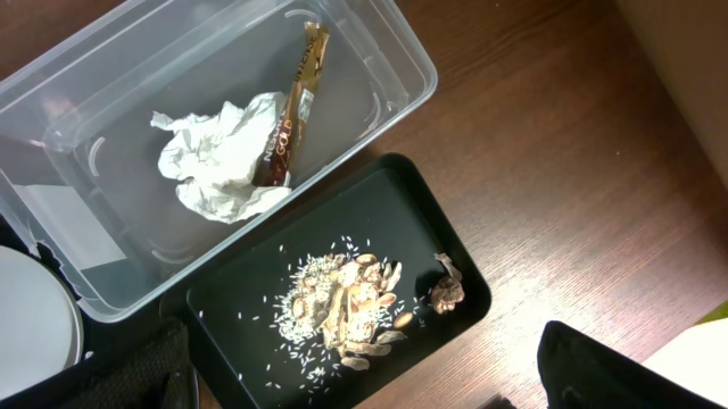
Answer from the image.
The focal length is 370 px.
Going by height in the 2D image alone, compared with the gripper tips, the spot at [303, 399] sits lower.
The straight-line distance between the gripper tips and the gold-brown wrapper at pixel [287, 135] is 0.27 m.
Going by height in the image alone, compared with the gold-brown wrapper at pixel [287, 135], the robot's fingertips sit lower.
